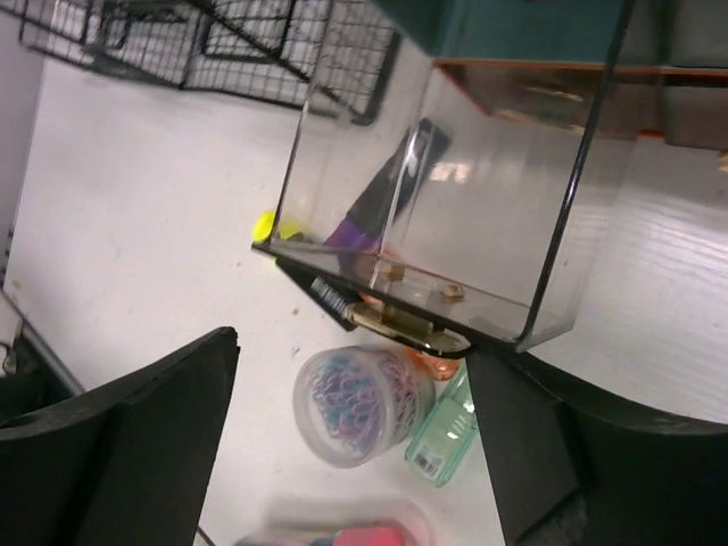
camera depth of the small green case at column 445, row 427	9.2 inches
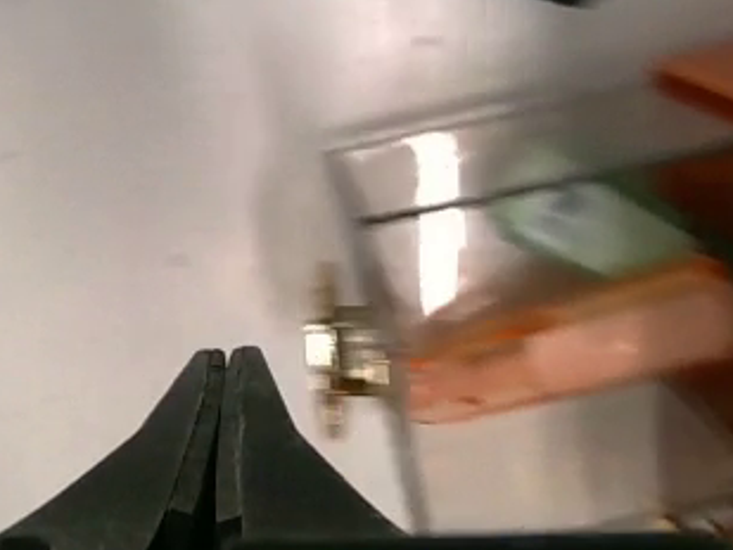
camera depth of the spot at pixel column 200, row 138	8.9 inches
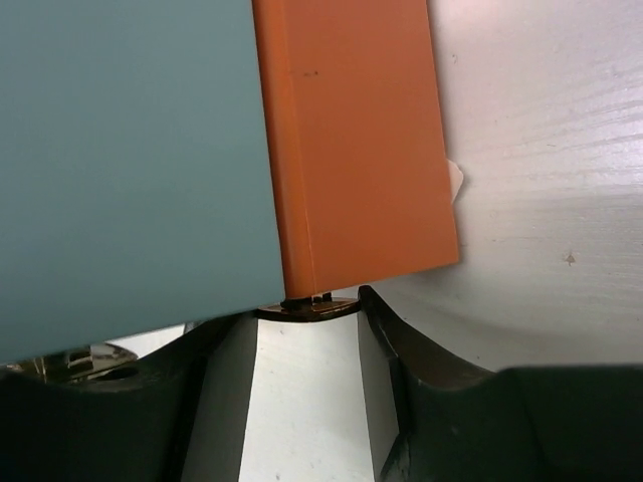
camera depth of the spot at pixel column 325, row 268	3.5 inches
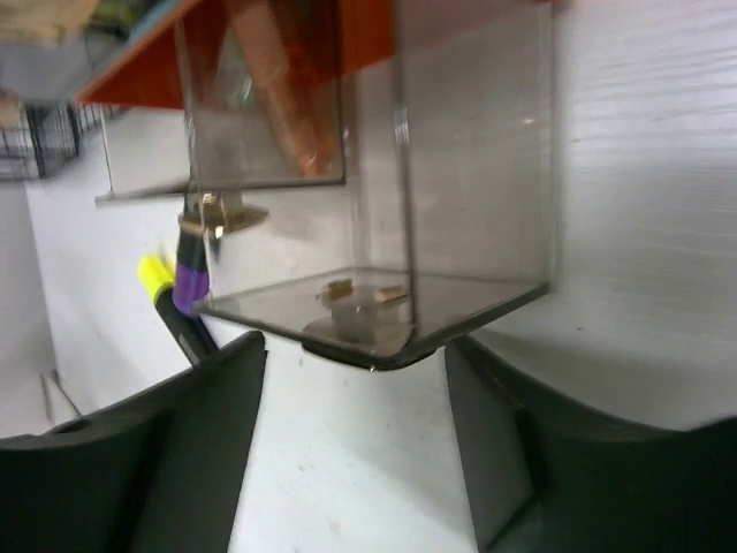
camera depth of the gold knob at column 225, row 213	6.7 inches
